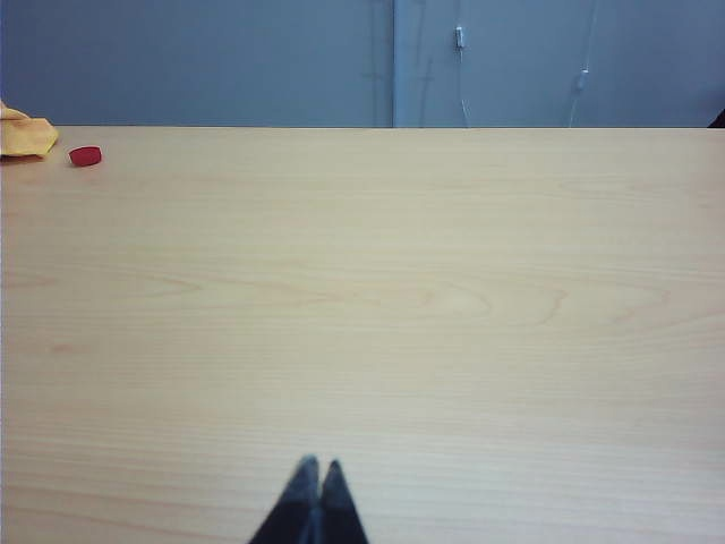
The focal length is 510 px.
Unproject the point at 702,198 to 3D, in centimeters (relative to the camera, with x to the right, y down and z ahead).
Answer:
(31.6, -7.1, 49.4)

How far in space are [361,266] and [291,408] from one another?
0.486 feet

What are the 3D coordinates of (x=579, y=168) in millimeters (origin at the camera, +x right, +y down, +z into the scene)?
(226, -114, 562)

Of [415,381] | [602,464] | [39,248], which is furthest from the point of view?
[39,248]

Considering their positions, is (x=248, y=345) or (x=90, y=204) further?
(x=90, y=204)

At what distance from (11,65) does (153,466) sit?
215.0 cm

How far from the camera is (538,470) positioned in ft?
0.819

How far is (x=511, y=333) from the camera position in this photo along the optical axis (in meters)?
0.334

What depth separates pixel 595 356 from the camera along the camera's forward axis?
31.5 cm

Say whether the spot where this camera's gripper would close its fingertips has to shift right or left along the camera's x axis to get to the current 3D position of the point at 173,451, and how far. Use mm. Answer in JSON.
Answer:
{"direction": "left", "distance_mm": 92}

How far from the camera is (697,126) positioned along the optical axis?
5.934ft

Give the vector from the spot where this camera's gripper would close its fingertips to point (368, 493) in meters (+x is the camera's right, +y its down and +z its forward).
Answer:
(0.008, 0.065, 0.147)

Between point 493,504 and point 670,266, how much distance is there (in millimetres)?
260

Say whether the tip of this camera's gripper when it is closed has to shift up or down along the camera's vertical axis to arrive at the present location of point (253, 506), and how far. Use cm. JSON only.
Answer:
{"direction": "down", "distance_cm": 6.9}

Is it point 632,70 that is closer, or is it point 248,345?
point 248,345

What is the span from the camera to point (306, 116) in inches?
74.32

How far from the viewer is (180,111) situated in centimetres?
189.5

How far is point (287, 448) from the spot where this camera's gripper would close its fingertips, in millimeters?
180

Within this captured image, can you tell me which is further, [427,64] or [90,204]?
[427,64]

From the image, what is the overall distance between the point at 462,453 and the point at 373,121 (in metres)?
1.749

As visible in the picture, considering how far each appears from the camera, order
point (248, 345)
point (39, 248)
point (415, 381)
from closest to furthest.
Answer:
1. point (415, 381)
2. point (248, 345)
3. point (39, 248)

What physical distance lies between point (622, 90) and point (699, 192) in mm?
1468

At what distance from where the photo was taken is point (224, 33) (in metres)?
1.742

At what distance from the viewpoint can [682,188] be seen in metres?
0.512

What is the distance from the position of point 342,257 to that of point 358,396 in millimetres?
150

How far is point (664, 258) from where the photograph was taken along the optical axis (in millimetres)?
405

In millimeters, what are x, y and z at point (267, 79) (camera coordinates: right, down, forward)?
(-368, -684, 1823)
